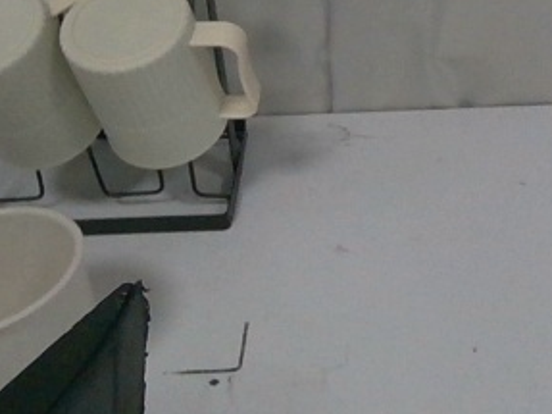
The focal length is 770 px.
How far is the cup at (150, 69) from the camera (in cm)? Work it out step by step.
Actual size ≈ 9.5 cm
Endpoints: (90, 101), (237, 25)
Apparent size = sqrt((237 - 90)^2 + (101 - 25)^2) = 165 px
Distance = focal length * actual size / apparent size = 770 * 9.5 / 165 = 44.3 cm
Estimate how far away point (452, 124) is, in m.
0.634
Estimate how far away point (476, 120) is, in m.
0.636
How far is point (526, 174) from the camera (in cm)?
57.0
